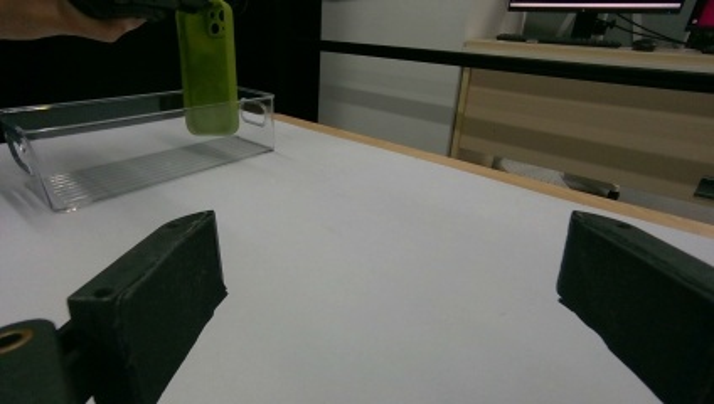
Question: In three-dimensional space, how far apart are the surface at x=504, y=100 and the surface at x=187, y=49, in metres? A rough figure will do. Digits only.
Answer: 1.24

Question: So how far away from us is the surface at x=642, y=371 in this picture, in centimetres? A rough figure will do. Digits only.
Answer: 7

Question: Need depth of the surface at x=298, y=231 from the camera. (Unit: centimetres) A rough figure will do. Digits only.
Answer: 31

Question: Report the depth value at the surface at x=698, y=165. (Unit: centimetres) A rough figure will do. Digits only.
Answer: 111

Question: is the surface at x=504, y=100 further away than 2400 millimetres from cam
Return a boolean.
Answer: False

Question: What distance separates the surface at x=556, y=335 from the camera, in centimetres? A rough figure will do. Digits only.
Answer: 22

